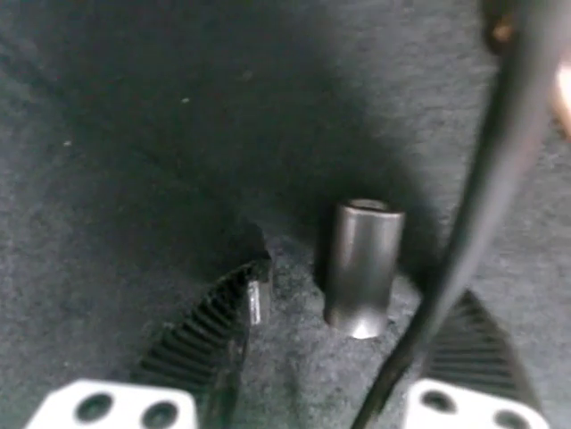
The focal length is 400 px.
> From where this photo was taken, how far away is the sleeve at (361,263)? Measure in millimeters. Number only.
96
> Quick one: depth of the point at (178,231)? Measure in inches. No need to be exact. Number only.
4
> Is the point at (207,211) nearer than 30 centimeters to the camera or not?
Yes.
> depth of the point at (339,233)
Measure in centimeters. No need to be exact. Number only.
10
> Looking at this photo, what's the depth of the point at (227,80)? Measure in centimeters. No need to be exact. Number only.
10
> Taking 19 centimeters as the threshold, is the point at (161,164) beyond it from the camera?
No.
